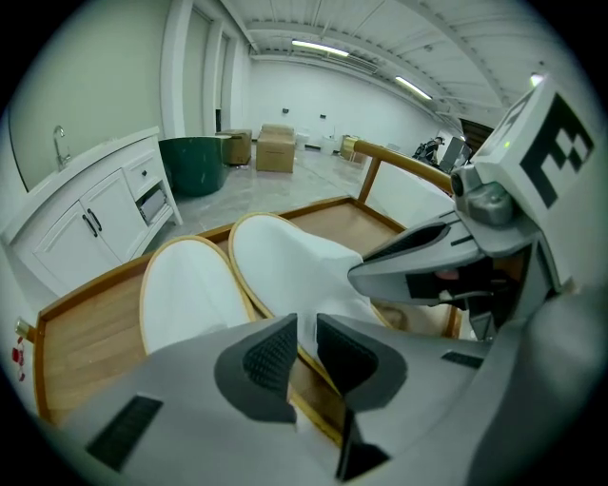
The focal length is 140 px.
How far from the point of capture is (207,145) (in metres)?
0.99

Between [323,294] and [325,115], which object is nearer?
[323,294]

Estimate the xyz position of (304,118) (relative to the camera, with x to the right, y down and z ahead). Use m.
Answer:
(-0.001, -3.593, 3.356)

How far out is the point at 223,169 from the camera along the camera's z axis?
1.44 m

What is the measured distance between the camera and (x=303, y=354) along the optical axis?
0.11 metres

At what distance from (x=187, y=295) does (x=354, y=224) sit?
0.26m

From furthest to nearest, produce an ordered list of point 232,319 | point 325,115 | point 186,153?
point 325,115 → point 186,153 → point 232,319

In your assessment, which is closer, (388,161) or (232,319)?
(232,319)

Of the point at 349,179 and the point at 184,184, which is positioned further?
the point at 349,179

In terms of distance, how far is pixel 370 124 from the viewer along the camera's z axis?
132.34 inches

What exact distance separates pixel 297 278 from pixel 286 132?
8.761ft

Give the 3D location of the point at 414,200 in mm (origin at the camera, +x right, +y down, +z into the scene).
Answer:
(1245, -486, 1349)

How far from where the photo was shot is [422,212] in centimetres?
138.4

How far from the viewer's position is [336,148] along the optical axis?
3.94 meters

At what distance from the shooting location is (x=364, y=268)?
0.353 feet

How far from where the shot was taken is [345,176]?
101.00 inches

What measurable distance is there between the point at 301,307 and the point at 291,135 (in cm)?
269.2

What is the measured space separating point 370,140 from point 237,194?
14.718ft

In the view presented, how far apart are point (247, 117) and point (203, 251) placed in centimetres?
493.9

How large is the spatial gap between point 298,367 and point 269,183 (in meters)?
1.97

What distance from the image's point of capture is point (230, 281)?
0.14 meters

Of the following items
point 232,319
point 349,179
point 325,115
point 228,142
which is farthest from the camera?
point 325,115

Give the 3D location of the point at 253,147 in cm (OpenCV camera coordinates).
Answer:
(-118.2, -223.9, 290.1)
